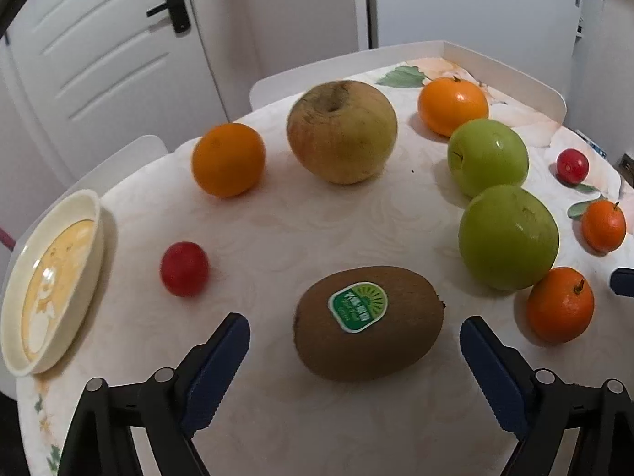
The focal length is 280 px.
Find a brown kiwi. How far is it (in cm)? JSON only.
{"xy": [367, 322], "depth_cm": 9.8}
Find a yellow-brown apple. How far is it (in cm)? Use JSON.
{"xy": [342, 132], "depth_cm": 14.8}
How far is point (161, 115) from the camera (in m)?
0.825
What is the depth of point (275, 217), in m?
0.178
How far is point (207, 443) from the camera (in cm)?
9.6
